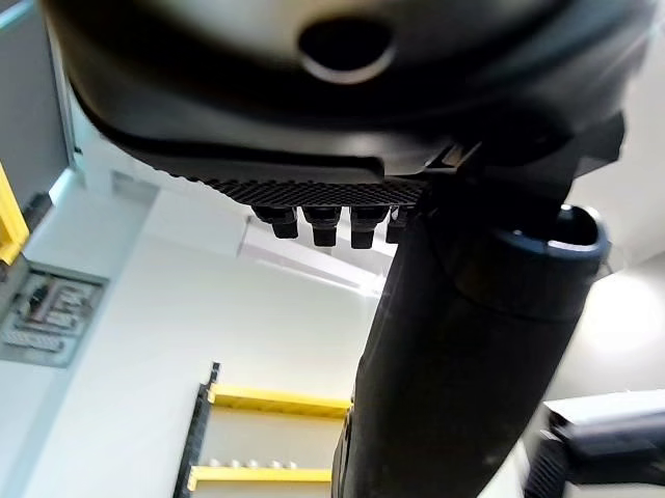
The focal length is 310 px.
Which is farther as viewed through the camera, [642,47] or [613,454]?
[613,454]

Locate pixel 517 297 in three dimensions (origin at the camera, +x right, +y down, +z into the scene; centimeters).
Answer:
(3.4, 0.7, 6.2)

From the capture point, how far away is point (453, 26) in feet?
0.145

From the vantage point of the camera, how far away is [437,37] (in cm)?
4.6

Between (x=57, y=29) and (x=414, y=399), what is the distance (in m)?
0.093

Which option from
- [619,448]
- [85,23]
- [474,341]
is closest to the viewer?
[85,23]

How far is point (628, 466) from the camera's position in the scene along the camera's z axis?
232 mm

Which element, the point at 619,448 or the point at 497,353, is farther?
the point at 619,448

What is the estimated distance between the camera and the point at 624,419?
0.238m

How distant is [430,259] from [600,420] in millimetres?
285

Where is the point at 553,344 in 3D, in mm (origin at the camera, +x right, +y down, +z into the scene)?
(44, 17, 66)

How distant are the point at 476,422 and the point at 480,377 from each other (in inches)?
0.50

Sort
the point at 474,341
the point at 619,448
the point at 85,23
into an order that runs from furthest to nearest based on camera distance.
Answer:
the point at 619,448 > the point at 474,341 > the point at 85,23

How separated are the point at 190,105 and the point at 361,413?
84 millimetres

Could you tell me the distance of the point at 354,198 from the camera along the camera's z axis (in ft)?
0.276

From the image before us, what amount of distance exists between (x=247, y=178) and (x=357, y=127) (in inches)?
1.18

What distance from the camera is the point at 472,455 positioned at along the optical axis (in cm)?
7.7

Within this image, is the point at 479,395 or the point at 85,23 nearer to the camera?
the point at 85,23

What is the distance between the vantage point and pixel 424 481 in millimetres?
81

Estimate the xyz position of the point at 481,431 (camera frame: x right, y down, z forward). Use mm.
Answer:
(32, 40, 75)

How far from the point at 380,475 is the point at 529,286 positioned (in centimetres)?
6.3

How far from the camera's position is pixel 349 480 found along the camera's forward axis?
3.65 inches

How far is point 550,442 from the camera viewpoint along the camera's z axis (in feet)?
0.858
